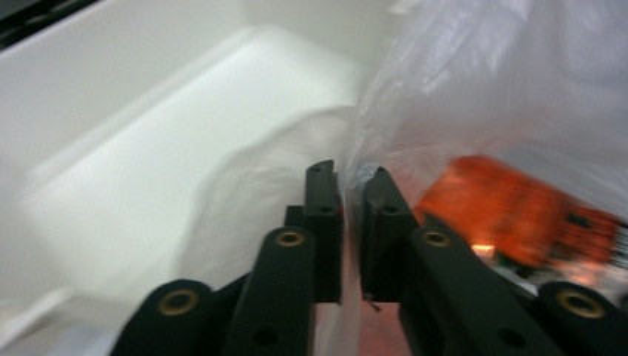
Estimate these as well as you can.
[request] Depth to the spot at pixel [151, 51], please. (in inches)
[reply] 11.0
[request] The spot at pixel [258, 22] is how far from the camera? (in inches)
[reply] 13.3
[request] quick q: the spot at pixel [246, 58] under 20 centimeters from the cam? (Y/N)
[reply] N.
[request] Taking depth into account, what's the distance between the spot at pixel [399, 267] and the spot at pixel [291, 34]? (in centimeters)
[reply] 30.3
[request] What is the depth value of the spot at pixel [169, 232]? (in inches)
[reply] 8.7
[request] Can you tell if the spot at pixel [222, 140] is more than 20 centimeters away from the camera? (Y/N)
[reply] Y.
